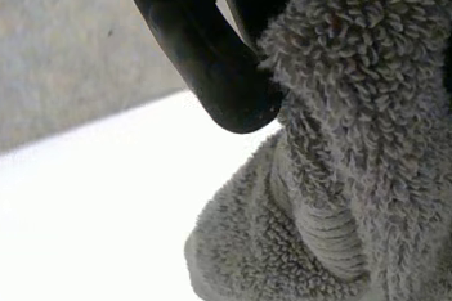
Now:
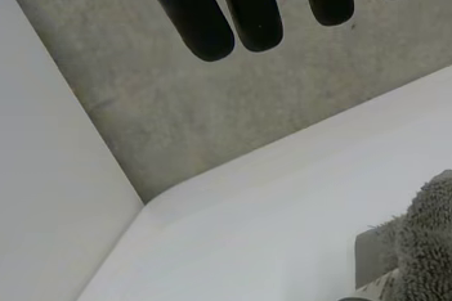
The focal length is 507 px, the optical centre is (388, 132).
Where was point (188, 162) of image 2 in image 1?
out of view
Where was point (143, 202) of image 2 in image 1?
out of view
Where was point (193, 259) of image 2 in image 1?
out of view
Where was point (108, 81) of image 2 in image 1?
out of view
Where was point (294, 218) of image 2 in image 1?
[1, 247]
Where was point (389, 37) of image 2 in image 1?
[152, 47]
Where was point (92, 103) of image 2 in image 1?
out of view
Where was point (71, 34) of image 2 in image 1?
out of view
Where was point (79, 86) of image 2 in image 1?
out of view
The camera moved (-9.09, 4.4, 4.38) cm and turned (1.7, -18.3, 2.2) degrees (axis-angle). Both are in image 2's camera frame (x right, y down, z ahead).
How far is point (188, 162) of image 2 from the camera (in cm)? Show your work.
Match in image 1: out of view, so can't triangulate
Estimated depth ~ 68.0 cm
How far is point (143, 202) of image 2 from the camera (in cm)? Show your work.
Match in image 1: out of view, so can't triangulate
Estimated depth ~ 67.8 cm
